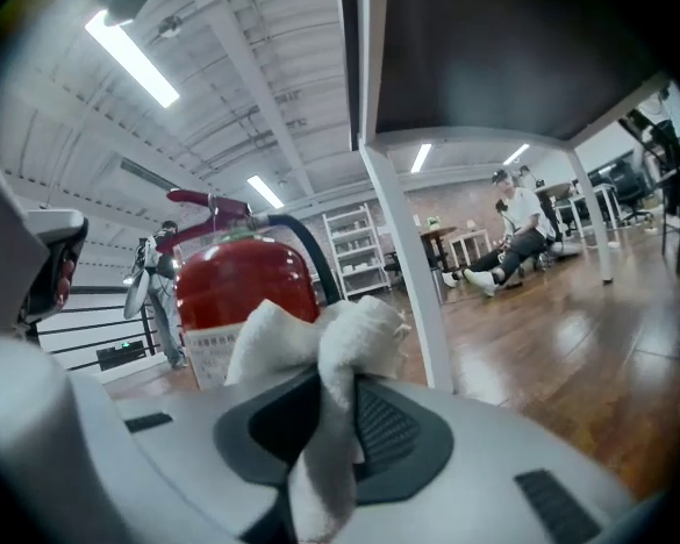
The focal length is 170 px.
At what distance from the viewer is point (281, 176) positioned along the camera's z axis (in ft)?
11.186

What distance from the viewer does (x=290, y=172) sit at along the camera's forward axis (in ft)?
11.015

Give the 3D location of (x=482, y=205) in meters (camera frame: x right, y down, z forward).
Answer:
(4.050, -1.938, 4.019)

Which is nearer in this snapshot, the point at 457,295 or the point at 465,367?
the point at 465,367

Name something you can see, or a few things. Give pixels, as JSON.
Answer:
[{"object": "cloth", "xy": [317, 334]}, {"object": "extinguisher", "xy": [241, 280]}]

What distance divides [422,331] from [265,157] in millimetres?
3596

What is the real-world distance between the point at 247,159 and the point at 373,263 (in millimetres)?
3272

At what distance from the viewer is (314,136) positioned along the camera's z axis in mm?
2623

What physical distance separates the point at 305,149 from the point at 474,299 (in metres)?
3.453

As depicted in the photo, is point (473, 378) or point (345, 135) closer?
point (473, 378)

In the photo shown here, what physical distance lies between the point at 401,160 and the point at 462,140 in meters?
4.184

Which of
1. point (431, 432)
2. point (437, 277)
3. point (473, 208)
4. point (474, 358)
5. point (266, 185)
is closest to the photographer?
point (431, 432)

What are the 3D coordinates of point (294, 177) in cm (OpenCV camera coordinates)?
(-98.7, -207.6, 352.6)

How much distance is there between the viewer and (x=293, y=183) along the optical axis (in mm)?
3724

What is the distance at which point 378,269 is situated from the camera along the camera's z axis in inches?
163.74

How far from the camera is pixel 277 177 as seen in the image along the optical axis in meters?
3.393

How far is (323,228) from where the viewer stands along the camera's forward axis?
4.360 m

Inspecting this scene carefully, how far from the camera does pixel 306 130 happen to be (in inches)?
96.22
